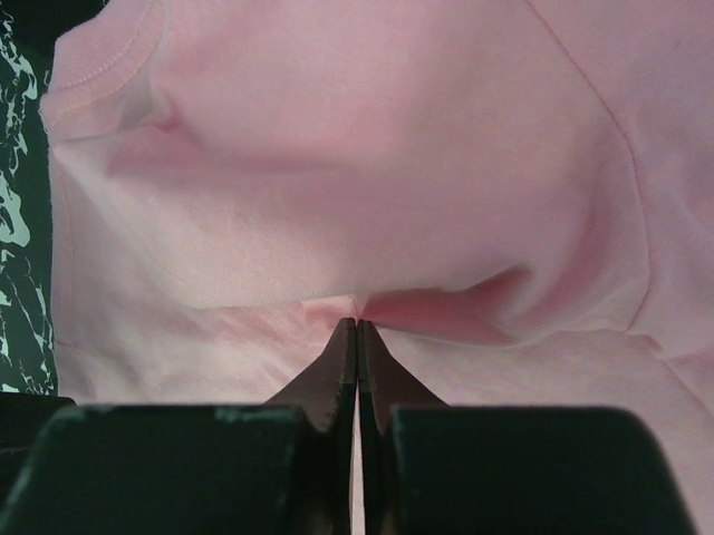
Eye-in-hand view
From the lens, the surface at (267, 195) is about 136 mm away.
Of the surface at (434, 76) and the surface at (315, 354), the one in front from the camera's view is the surface at (434, 76).
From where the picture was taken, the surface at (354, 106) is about 134 mm away.
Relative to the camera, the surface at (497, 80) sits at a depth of 117 mm.
